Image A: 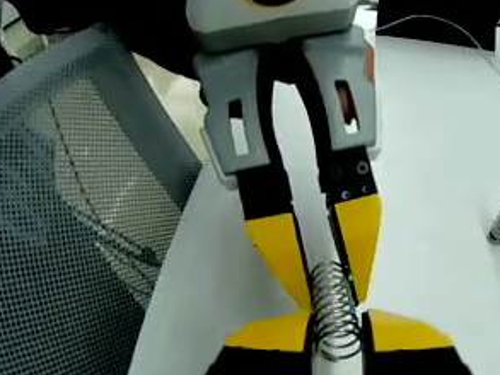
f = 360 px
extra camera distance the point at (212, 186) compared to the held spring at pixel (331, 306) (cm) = 19
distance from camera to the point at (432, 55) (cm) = 49
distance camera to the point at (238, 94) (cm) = 16
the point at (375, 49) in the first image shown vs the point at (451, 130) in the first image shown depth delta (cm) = 16
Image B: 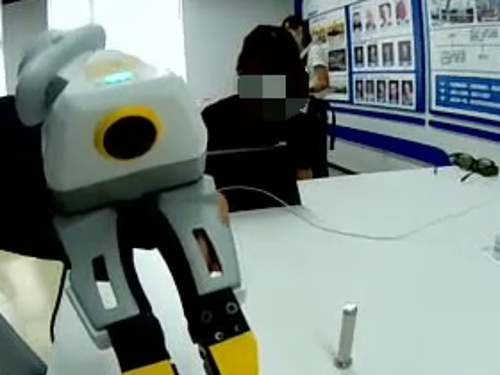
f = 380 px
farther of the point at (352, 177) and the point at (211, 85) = point at (211, 85)
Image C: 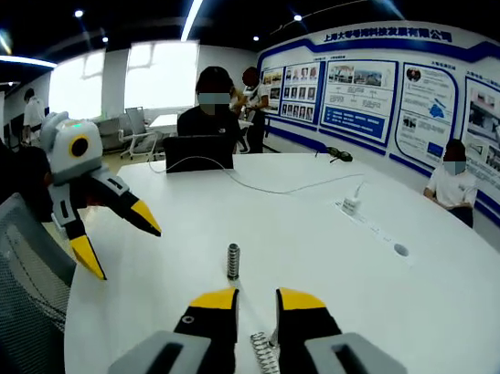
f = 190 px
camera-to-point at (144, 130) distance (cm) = 222
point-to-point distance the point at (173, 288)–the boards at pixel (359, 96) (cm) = 260
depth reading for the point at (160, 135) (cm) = 205
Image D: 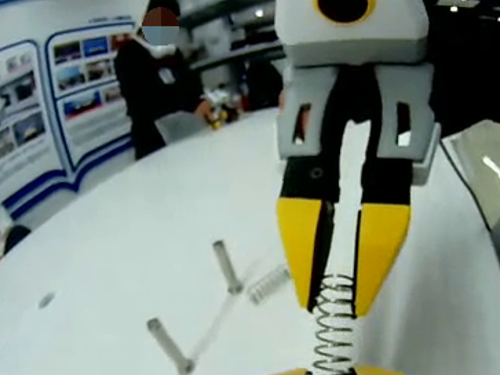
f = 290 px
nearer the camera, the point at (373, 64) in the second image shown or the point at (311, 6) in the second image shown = point at (373, 64) in the second image shown
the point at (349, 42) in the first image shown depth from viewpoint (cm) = 16
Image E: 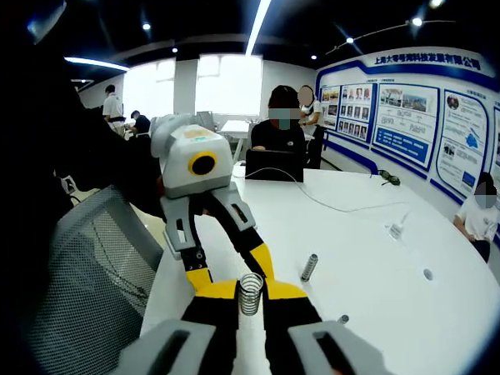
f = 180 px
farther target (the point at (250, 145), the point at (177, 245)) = point at (250, 145)
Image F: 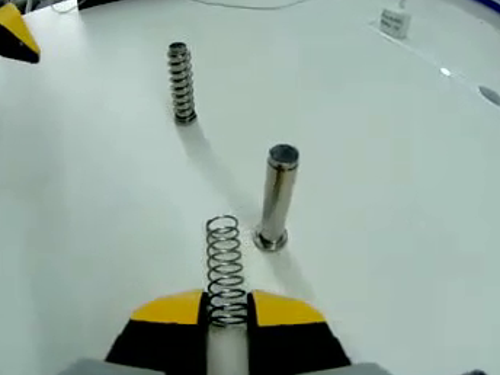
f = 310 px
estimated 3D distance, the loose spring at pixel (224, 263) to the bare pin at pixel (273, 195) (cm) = 4
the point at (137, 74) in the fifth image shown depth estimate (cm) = 341
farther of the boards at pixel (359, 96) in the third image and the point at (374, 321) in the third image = boards at pixel (359, 96) in the third image
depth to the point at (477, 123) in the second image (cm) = 226
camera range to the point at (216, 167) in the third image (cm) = 63
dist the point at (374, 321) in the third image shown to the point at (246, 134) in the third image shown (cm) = 234
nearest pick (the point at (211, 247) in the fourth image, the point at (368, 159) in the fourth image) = point at (368, 159) in the fourth image
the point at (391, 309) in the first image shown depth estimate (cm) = 22
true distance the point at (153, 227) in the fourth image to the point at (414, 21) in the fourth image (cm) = 49
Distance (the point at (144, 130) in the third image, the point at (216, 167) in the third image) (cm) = 216
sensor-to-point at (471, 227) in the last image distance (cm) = 16
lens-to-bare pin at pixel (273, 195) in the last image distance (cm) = 12
